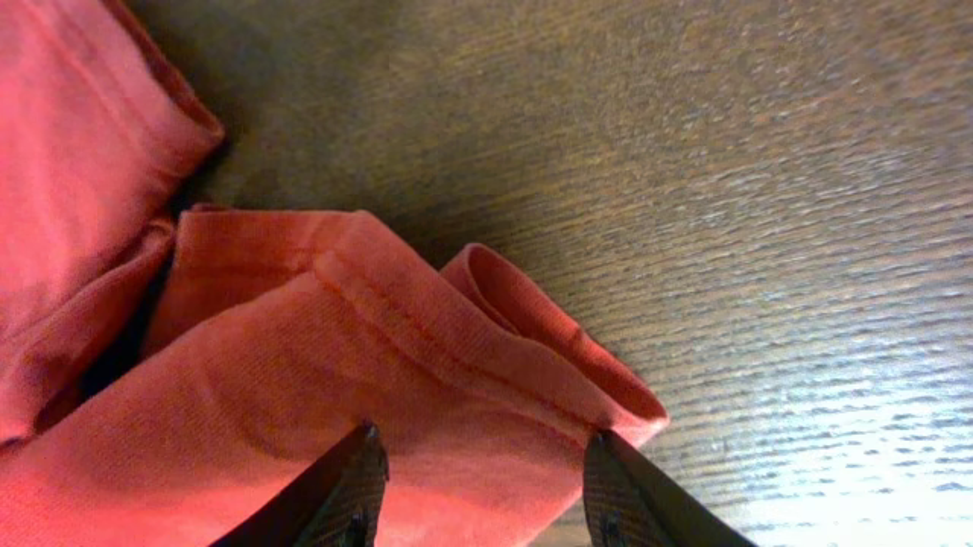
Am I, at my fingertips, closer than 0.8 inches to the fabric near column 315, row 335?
No
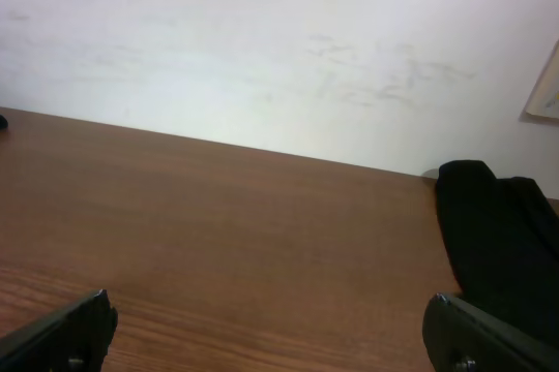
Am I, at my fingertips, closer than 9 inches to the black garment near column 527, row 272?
No
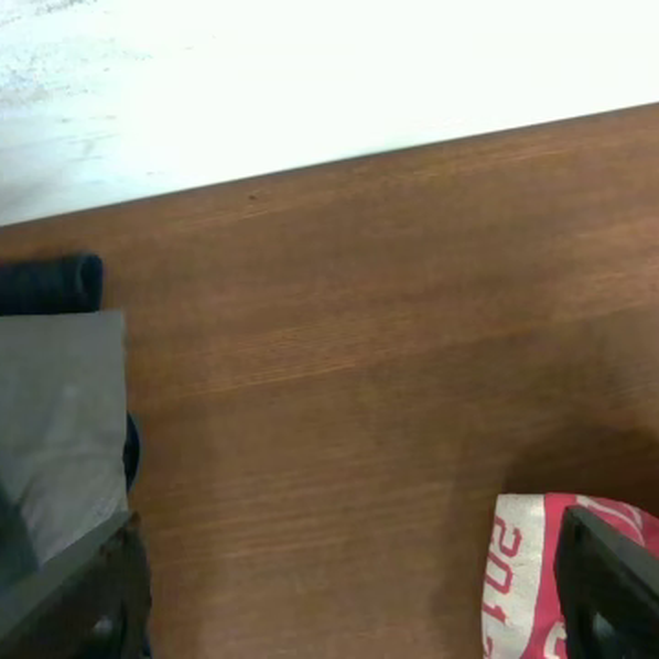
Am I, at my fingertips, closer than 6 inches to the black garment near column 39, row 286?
No
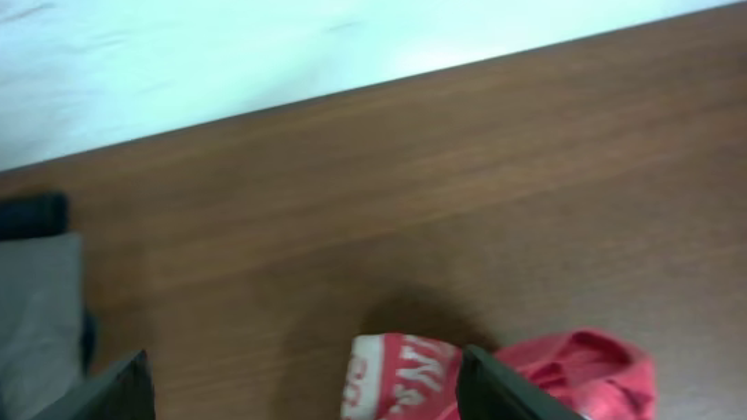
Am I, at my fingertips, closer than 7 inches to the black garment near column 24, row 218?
No
